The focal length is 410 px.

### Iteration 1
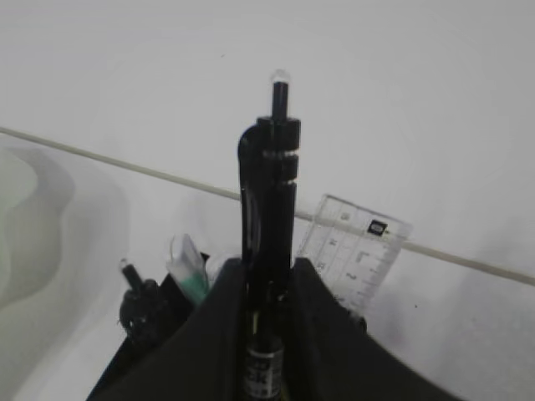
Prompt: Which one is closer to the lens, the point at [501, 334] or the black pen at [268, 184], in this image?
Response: the black pen at [268, 184]

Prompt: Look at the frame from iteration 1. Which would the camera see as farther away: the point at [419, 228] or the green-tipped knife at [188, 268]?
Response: the point at [419, 228]

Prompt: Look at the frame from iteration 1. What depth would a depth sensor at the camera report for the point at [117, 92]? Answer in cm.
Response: 38.3 cm


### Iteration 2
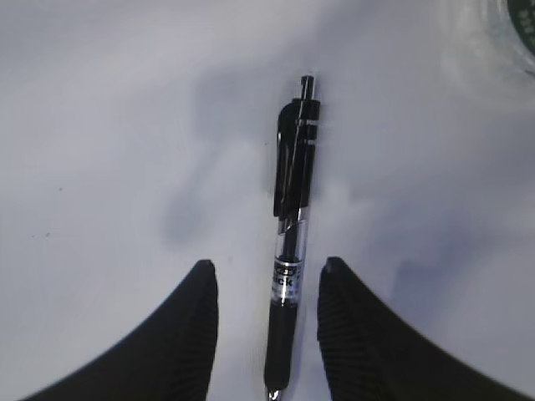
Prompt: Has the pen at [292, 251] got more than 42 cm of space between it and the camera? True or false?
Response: false


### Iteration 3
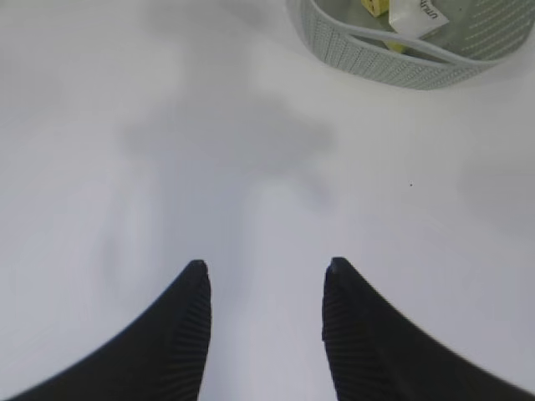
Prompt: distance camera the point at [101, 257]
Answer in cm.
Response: 31.9 cm

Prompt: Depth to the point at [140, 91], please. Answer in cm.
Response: 33.5 cm


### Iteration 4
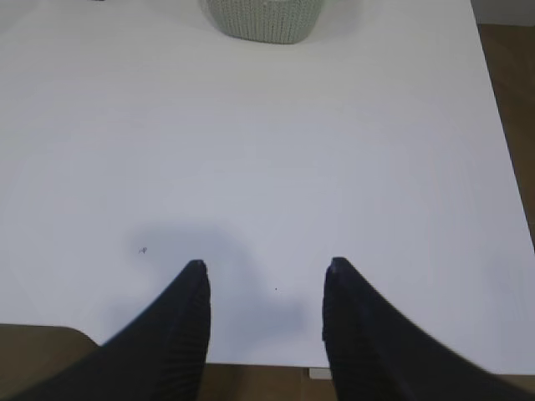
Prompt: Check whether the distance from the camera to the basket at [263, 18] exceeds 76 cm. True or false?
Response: false

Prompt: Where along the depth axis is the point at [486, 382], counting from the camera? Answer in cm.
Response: 6.3 cm

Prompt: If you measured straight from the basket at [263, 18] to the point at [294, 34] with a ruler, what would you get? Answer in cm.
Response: 4.4 cm

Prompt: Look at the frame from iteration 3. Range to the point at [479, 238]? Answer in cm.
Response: 32.5 cm

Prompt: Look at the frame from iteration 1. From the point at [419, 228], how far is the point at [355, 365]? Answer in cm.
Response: 22.3 cm

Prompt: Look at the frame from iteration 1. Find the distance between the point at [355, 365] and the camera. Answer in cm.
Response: 6.8 cm

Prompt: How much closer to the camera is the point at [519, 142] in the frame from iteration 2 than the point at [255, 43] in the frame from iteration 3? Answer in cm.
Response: 18.0 cm

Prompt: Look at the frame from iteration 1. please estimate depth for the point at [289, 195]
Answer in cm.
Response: 11.2 cm

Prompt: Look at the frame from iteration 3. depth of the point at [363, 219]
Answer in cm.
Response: 32.6 cm

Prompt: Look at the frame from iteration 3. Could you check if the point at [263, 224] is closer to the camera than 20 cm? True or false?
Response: false

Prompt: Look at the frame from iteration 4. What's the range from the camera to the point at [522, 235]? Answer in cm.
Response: 41.6 cm

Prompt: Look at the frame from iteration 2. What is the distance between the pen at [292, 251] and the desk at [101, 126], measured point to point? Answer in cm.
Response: 9.9 cm

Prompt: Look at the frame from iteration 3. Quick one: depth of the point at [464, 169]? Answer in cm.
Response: 33.1 cm

